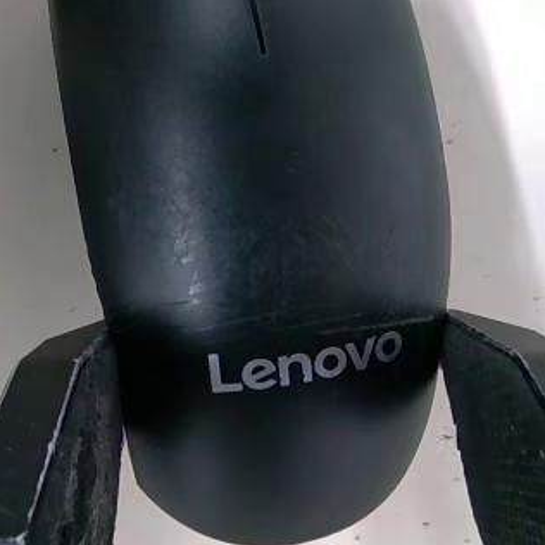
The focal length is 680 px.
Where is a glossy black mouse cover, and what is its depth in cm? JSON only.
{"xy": [252, 121], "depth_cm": 8.6}
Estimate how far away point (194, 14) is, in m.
0.09
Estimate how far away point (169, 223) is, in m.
0.09
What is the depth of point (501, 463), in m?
0.08
